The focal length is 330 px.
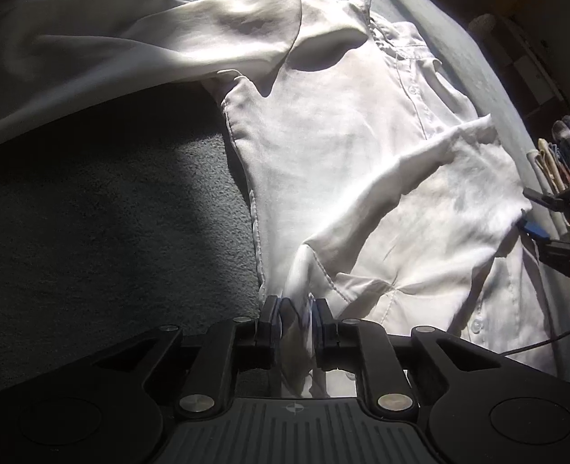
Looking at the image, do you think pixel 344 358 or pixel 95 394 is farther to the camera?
pixel 344 358

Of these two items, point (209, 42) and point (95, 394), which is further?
point (209, 42)

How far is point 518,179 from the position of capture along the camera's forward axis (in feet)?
1.294

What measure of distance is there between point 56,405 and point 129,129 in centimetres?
14.5

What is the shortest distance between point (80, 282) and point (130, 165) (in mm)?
63

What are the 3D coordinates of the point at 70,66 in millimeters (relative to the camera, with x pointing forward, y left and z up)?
(137, 116, 87)

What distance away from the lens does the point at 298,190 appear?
200 millimetres

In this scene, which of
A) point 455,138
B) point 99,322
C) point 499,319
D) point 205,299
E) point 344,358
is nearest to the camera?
point 344,358

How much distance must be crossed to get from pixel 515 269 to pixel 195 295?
14.35 inches

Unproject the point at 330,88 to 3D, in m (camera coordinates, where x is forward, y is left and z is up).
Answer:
(0.259, -0.037, 0.118)

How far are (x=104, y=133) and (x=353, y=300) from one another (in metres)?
0.160

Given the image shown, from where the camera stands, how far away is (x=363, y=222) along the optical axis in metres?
0.214

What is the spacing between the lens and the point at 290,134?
214 mm

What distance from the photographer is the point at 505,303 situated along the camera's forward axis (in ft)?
0.959

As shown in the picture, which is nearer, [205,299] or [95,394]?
[95,394]

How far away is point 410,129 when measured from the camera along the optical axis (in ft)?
1.000

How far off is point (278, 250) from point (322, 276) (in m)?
0.027

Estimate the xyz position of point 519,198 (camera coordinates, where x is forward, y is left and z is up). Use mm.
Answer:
(379, -320, 45)

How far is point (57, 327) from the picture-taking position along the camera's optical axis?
11.0 centimetres

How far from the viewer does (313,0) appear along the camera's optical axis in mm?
293

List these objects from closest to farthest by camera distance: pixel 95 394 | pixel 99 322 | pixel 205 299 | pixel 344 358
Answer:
pixel 95 394 < pixel 344 358 < pixel 99 322 < pixel 205 299

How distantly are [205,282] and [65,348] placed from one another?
0.072 m

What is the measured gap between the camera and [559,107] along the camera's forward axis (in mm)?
1028
